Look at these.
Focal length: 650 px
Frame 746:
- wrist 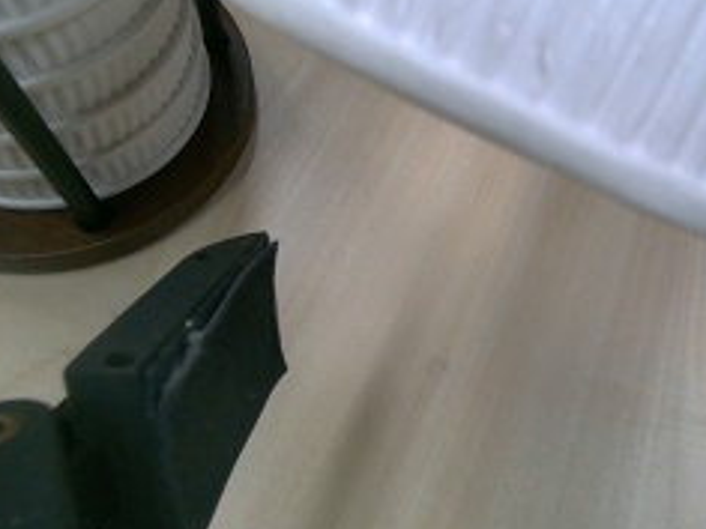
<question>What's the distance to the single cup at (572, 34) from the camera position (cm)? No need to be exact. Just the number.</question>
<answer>7</answer>
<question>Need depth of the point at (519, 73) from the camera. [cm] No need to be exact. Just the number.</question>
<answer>7</answer>
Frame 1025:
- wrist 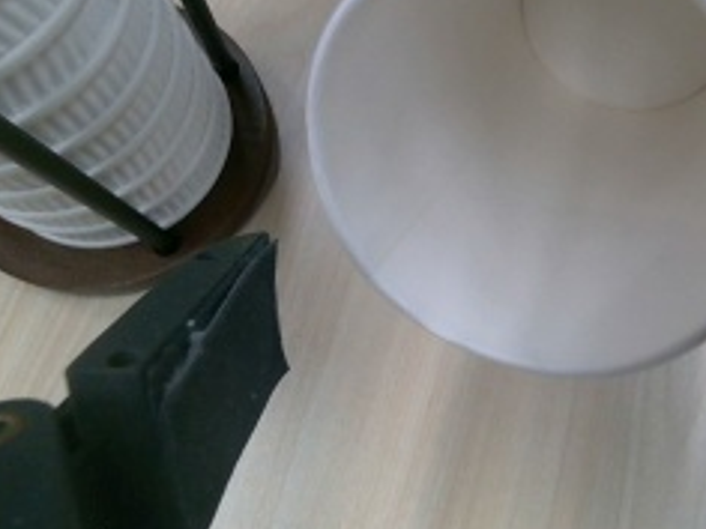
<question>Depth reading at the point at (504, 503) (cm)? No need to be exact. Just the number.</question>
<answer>20</answer>
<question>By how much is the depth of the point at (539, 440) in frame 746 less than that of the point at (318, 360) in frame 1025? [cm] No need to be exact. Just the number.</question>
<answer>4</answer>
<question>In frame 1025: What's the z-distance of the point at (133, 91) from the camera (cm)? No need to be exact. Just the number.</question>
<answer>17</answer>
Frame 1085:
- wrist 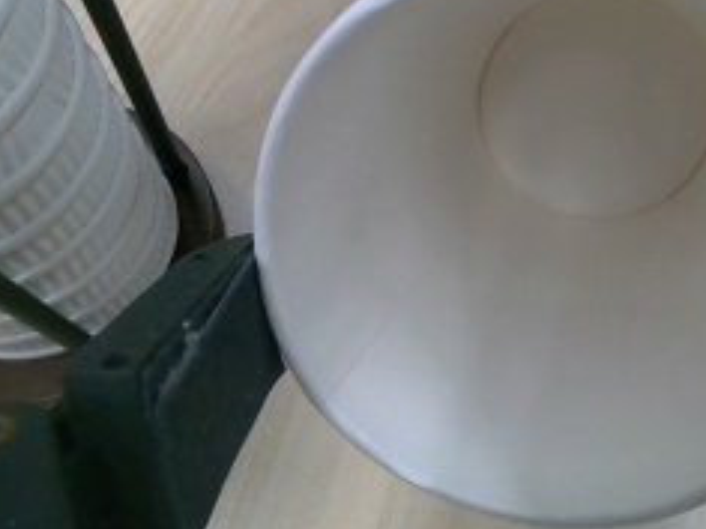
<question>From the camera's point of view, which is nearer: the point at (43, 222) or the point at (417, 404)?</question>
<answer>point at (417, 404)</answer>
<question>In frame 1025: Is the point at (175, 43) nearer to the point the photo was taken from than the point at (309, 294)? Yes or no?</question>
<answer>yes</answer>
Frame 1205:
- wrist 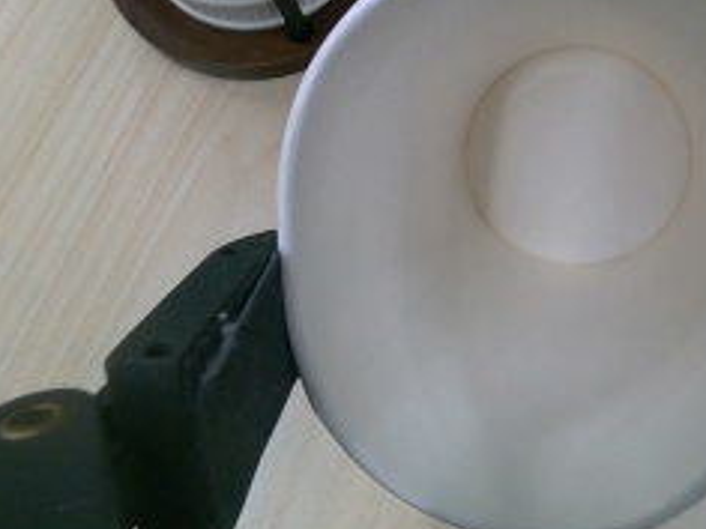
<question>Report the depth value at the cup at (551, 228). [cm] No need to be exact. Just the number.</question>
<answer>13</answer>
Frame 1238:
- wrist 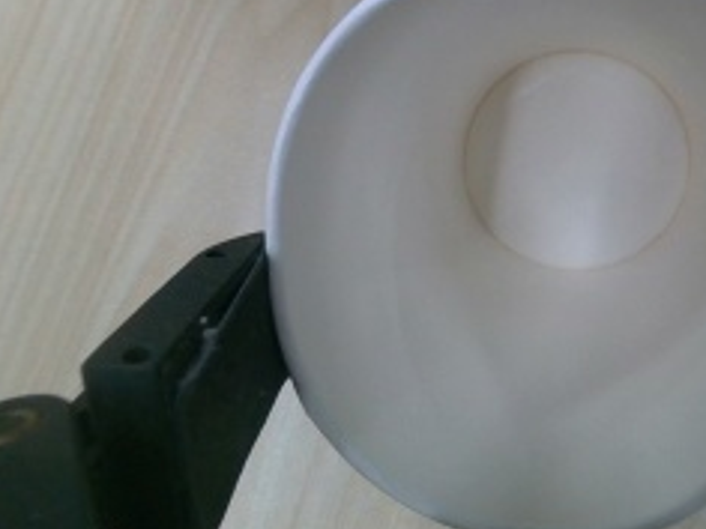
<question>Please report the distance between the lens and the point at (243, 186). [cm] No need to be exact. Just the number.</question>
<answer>20</answer>
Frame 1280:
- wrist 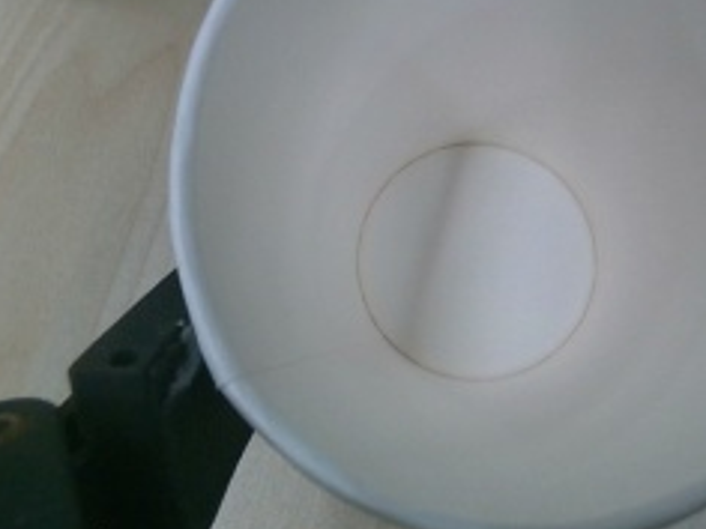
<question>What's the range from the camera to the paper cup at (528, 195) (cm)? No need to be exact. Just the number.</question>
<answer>14</answer>
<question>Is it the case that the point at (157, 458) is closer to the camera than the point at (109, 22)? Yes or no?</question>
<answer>yes</answer>
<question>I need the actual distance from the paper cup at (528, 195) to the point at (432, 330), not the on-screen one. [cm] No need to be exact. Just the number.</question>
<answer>4</answer>
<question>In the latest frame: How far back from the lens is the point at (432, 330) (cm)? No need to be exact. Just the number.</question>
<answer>14</answer>
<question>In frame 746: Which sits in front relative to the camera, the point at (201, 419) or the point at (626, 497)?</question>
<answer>point at (201, 419)</answer>
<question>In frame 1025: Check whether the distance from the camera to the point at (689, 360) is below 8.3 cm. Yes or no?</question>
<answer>no</answer>
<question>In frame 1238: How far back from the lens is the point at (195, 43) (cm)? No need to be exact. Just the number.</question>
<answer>20</answer>
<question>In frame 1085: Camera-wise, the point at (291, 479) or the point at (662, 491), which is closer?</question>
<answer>point at (662, 491)</answer>
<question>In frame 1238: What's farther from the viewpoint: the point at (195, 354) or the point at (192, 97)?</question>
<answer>point at (192, 97)</answer>
